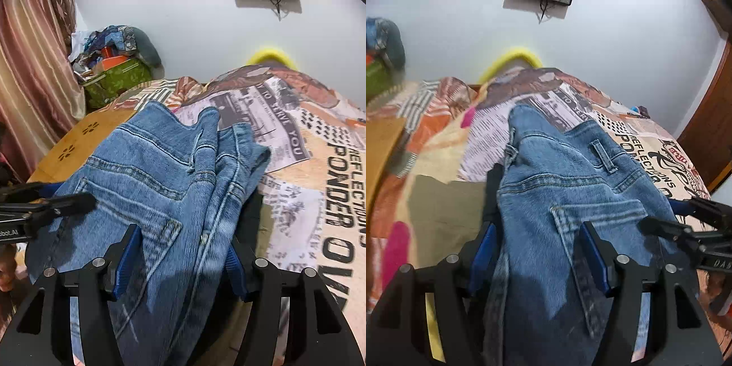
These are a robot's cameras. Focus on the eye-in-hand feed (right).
How much distance separates the camera from the printed bedsheet near (644, 141)?
429 millimeters
How far does the camera sit from point (558, 62)?
1047 millimeters
Distance from camera to point (646, 259): does it exceed 300 millimeters? Reply YES or NO.
NO
Depth of point (628, 156) from the viewer?
207 millimeters
Estimate how far from the lens point (543, 125) is.
184 millimeters
